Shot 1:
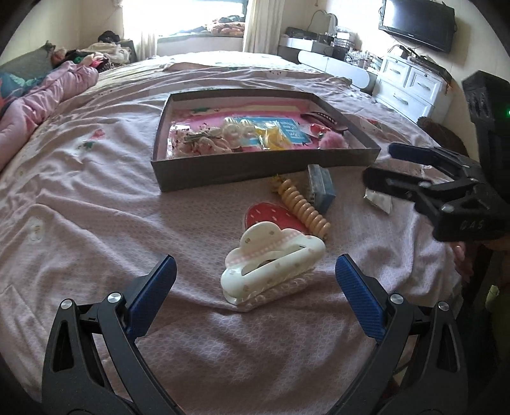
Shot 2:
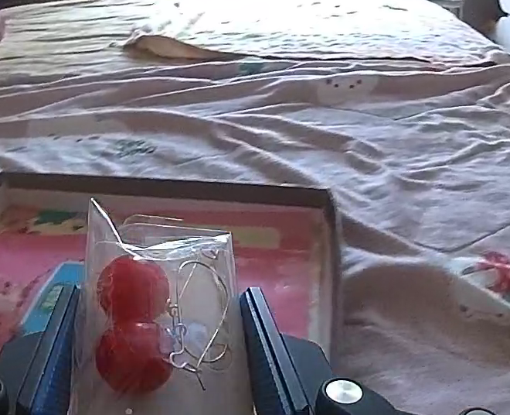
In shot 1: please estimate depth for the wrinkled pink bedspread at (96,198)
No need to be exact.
161 millimeters
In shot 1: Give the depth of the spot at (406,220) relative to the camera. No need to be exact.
189 millimeters
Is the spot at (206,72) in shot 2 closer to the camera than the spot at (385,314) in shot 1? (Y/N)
N
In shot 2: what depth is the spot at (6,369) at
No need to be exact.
78 millimeters
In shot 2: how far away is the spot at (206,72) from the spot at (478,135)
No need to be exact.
409 millimeters
